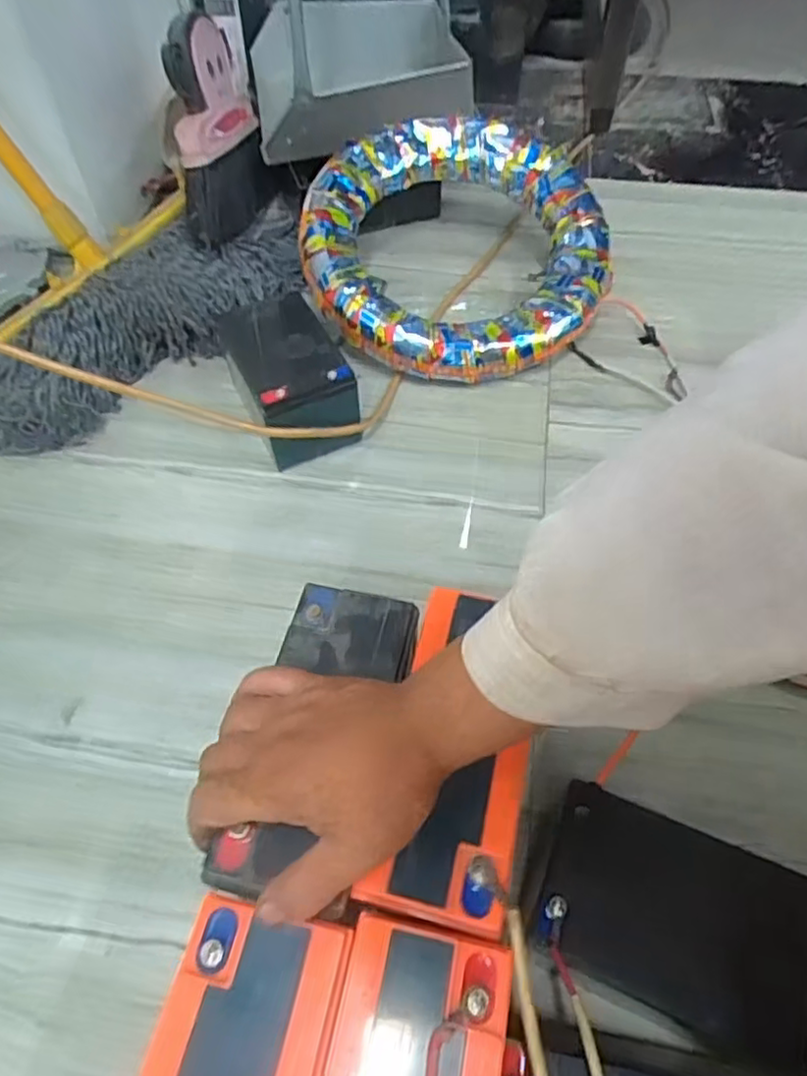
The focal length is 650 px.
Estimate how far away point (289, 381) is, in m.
0.67
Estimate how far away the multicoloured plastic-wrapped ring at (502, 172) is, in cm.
82.1
